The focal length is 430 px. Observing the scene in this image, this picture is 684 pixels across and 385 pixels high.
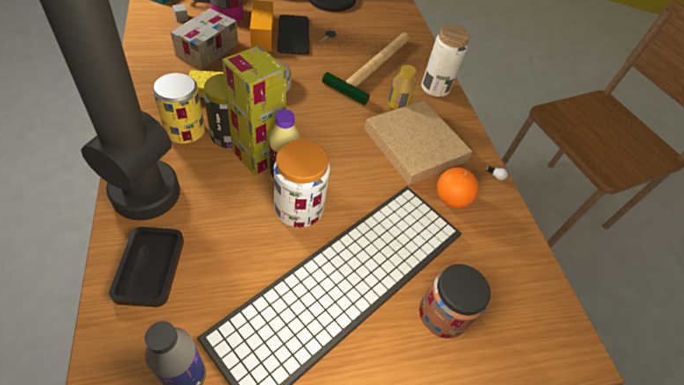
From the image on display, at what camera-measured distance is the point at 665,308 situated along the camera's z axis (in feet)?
5.650

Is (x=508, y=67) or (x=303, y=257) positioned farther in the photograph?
(x=508, y=67)

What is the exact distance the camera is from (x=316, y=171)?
24.67 inches

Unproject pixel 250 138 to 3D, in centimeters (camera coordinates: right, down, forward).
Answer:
(-15.0, -8.9, 70.2)

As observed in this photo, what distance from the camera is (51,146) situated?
1.841m

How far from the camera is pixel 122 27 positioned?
7.872 feet

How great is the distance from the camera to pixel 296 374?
1.856ft

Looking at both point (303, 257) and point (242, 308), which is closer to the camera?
point (242, 308)

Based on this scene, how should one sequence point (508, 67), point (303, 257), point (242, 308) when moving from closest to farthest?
point (242, 308) < point (303, 257) < point (508, 67)

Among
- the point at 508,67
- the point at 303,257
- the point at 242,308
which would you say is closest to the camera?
the point at 242,308

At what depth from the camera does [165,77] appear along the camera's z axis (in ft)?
2.438

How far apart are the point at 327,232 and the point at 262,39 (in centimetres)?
51.6

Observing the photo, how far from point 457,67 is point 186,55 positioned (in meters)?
0.586

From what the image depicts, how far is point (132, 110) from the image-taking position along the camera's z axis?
556mm

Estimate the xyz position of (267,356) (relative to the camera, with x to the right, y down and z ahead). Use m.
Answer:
(-0.100, 0.220, 0.574)

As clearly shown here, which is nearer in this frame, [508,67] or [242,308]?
[242,308]

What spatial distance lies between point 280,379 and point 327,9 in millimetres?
926

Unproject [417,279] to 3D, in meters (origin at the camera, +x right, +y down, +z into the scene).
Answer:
(0.121, 0.140, 0.689)

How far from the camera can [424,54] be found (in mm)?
1070

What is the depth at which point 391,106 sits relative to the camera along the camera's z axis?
2.990 ft

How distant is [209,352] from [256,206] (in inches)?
10.00

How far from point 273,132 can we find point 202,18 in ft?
1.441

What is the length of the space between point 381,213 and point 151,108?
50.3 cm
